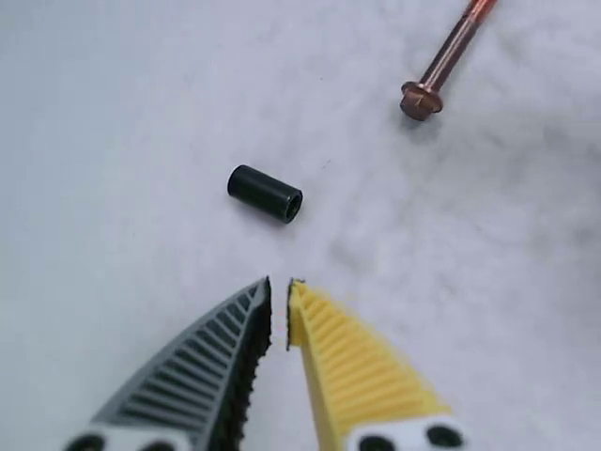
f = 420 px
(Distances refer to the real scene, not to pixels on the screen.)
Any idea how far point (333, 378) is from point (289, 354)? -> 12.1 cm
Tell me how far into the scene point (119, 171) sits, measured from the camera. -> 25.2 cm
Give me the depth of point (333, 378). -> 9.2 cm
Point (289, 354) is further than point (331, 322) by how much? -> 9.9 cm
